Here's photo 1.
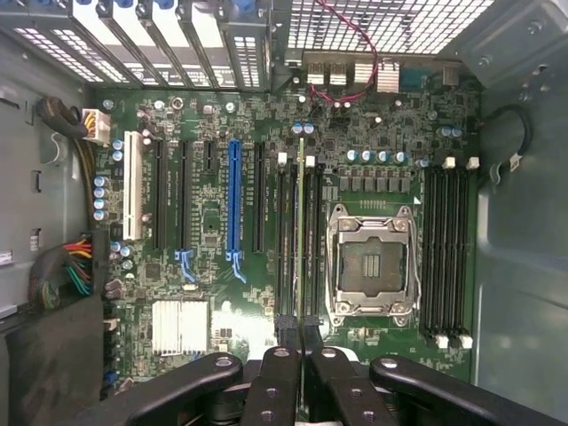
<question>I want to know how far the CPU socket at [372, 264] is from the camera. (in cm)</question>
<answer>29.5 cm</answer>
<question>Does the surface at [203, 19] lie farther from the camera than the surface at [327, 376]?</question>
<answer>yes</answer>
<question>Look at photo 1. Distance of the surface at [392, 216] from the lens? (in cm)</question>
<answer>29.7 cm</answer>
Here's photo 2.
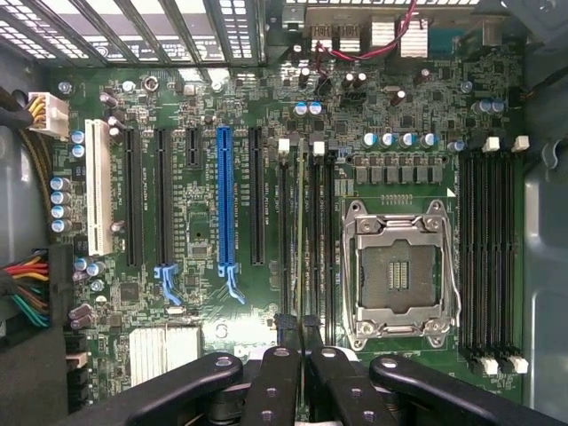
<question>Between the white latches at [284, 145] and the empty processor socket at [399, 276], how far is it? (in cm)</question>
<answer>11.8 cm</answer>
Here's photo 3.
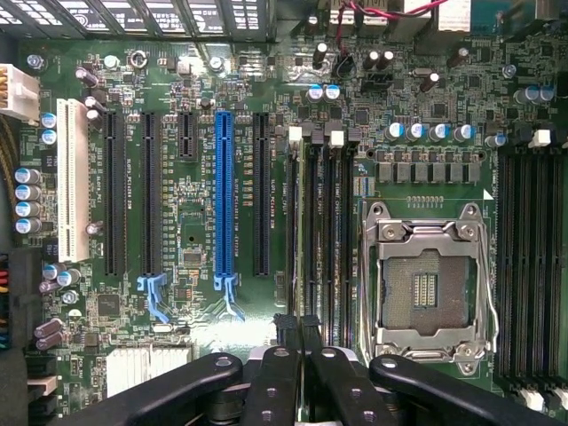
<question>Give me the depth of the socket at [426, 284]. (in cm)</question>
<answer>20.3 cm</answer>
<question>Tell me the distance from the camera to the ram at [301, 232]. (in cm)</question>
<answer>19.8 cm</answer>
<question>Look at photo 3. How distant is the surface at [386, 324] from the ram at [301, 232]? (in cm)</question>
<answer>7.4 cm</answer>
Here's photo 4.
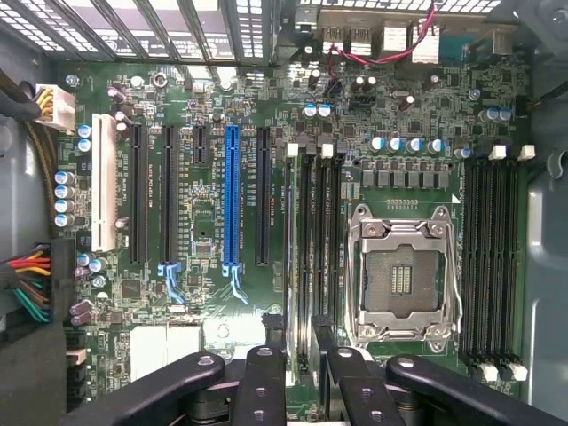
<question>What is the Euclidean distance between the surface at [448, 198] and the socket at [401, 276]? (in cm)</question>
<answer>6.4 cm</answer>
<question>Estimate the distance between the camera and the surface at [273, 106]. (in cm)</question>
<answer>23.6 cm</answer>
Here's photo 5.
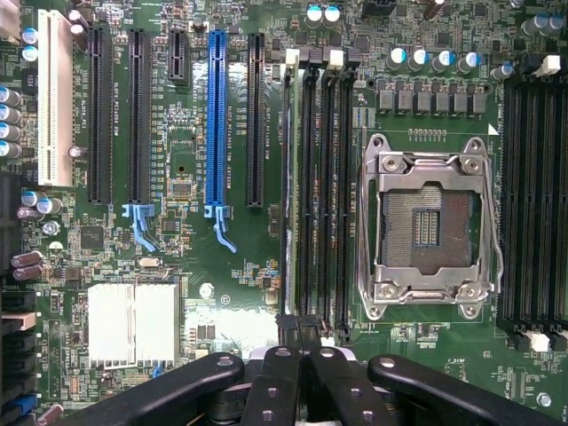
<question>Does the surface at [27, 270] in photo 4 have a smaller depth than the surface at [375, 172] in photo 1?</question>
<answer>yes</answer>
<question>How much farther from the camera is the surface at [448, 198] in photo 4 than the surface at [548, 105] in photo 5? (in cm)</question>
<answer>4.9 cm</answer>
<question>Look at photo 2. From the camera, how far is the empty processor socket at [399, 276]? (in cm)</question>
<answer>23.9 cm</answer>
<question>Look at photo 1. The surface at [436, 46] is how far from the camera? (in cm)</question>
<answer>24.6 cm</answer>
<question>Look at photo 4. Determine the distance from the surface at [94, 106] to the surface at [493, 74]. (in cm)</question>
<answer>27.4 cm</answer>
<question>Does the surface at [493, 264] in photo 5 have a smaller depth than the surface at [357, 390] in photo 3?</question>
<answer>no</answer>
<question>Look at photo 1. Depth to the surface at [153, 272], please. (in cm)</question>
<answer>29.2 cm</answer>
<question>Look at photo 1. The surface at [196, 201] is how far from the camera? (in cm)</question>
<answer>29.2 cm</answer>
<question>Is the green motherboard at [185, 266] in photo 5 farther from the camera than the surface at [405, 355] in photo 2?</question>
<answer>no</answer>
